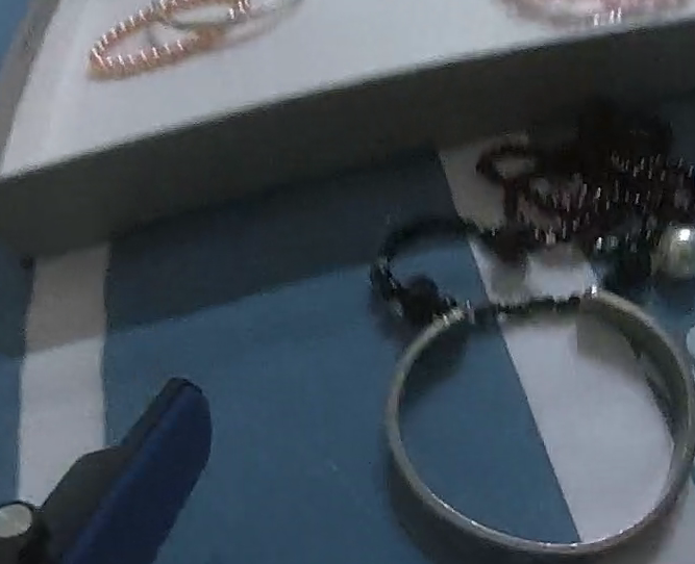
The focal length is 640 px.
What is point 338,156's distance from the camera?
0.178m

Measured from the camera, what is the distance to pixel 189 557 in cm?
13.2

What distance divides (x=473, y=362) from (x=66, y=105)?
0.190m

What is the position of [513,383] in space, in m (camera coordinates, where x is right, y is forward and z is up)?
(0.037, 0.142, -0.024)

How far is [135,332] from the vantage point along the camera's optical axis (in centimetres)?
16.8

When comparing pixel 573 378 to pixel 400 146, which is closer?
pixel 573 378

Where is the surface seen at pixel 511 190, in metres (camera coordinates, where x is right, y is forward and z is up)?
(0.045, 0.170, 0.025)

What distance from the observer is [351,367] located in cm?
15.2

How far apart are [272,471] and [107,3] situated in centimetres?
25.0

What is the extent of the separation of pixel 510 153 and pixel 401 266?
0.158 ft

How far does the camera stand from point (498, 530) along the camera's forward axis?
124 millimetres

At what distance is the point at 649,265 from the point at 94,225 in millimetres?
156

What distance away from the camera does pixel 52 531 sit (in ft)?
0.247

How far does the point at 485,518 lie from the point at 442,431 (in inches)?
0.88

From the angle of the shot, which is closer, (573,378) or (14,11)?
(573,378)

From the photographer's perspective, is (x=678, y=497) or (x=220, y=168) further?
(x=220, y=168)

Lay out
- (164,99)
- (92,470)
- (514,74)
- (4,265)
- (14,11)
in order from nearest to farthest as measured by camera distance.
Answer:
(92,470) → (514,74) → (4,265) → (164,99) → (14,11)

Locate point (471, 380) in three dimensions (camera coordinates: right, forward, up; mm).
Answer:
(28, 145, -23)

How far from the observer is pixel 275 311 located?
165 millimetres

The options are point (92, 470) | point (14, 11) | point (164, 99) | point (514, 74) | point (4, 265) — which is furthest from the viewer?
point (14, 11)

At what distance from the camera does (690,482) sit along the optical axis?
0.120 metres

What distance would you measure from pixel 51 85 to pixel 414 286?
0.181 m

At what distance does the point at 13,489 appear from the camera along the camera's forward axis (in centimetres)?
14.6
